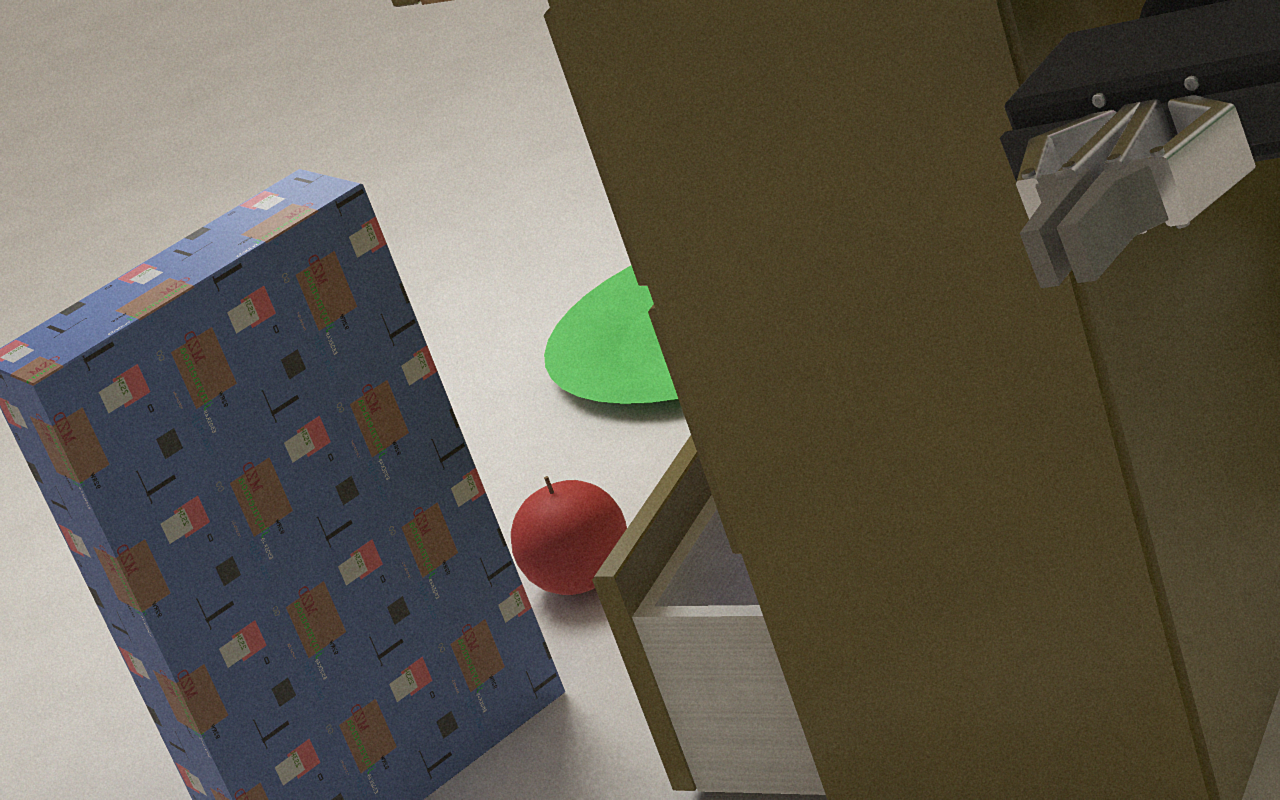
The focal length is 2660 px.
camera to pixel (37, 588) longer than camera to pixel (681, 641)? Yep.
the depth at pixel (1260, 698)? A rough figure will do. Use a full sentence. Along the camera's viewing axis, pixel (1260, 698) is 1.2 m out.
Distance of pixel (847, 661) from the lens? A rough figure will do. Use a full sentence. In camera coordinates, pixel (847, 661) has a depth of 1.2 m.
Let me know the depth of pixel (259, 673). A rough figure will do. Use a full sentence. Measured from the camera, pixel (259, 673) is 1.3 m away.
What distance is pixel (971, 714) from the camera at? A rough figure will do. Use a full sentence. The distance from the camera to pixel (971, 714) comes out to 1.1 m.
